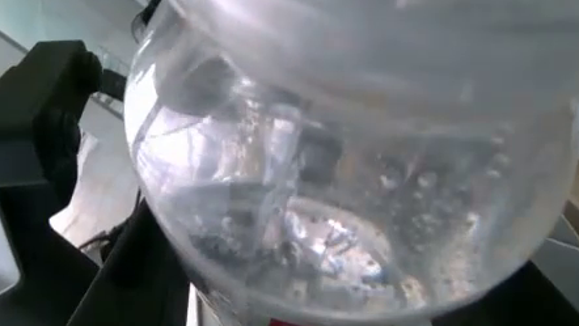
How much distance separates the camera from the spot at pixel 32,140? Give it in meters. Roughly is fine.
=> Approximately 0.14 m.
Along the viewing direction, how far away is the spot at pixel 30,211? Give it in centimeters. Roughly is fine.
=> Somewhere near 19 cm.
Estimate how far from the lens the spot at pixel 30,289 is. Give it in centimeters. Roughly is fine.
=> 20 cm.
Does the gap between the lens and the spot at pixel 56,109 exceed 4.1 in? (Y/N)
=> Y
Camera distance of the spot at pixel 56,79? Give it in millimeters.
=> The camera is 171 mm from the spot at pixel 56,79.
